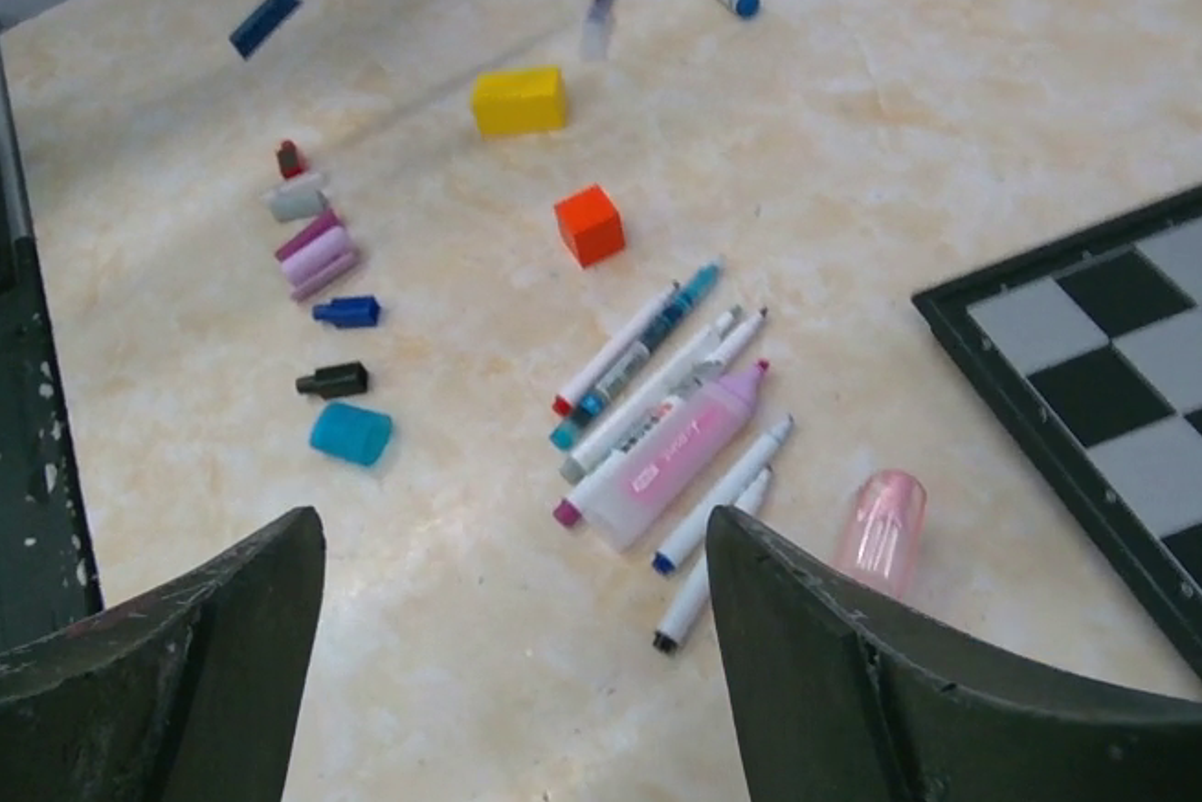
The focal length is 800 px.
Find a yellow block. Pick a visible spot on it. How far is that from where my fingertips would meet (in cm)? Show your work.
Where the fingertips would meet: pixel (515, 531), depth ~ 14.9 cm
Yellow block: pixel (516, 96), depth ~ 44.1 cm
Ahead = object depth - fingertip depth = 44.1 - 14.9 = 29.2 cm
Right of the fingertips ~ -0.7 cm
Down from the fingertips ~ -20.2 cm
Distance = sqrt(ahead**2 + right**2 + down**2) = sqrt(29.2**2 + (-0.7)**2 + (-20.2)**2) = 35.5 cm
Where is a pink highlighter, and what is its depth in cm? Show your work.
Pixel: (683, 443)
Edge pixels: (599, 530), (758, 362)
Span in pixels = sqrt((758 - 599)**2 + (530 - 362)**2) = 231 px
Real span ~ 9.9 cm
Depth = focal length * real span / span in pixels = 800 * 9.9 / 231 = 34.3 cm
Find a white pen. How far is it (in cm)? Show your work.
Pixel: (744, 470)
Edge pixels: (658, 569), (790, 414)
Span in pixels = sqrt((790 - 658)**2 + (569 - 414)**2) = 204 px
Real span ~ 8.4 cm
Depth = focal length * real span / span in pixels = 800 * 8.4 / 204 = 32.9 cm
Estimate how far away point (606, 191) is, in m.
0.42
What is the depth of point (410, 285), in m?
0.42
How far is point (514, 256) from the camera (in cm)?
41.2
